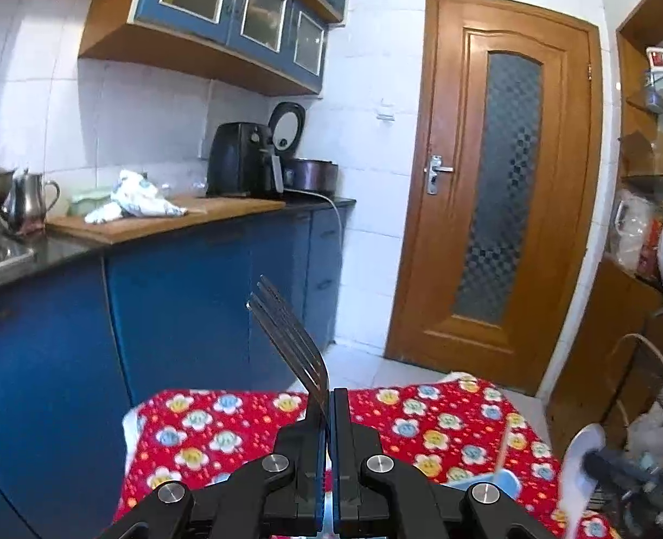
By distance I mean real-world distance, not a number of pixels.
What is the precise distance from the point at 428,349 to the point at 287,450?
1623mm

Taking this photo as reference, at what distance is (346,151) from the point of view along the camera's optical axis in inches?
61.22

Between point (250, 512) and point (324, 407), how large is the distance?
0.048 meters

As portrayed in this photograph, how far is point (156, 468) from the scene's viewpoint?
0.298 metres

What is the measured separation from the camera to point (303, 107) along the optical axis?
5.158ft

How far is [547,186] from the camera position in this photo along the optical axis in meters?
1.227

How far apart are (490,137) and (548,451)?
51.16 inches

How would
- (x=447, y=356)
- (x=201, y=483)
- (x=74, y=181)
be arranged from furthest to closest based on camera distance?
(x=447, y=356)
(x=74, y=181)
(x=201, y=483)

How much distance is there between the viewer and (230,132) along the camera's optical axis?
110.7 cm

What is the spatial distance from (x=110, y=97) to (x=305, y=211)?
2.701ft

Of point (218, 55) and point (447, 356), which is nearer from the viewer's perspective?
point (218, 55)

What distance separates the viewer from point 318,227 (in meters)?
1.332

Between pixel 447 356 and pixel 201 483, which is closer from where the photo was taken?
pixel 201 483

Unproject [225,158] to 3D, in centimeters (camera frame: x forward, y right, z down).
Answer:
(113.5, -38.0, -41.2)

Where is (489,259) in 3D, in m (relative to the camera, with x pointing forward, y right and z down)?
(1.404, 0.715, -0.059)

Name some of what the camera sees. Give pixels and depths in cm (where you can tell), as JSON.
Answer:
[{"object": "metal fork", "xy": [289, 337]}, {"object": "wooden door", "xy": [496, 192], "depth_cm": 132.4}, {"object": "red flowered tablecloth", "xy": [208, 436], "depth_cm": 37.1}]

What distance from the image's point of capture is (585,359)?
104.8 cm

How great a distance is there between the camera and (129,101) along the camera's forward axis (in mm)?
901
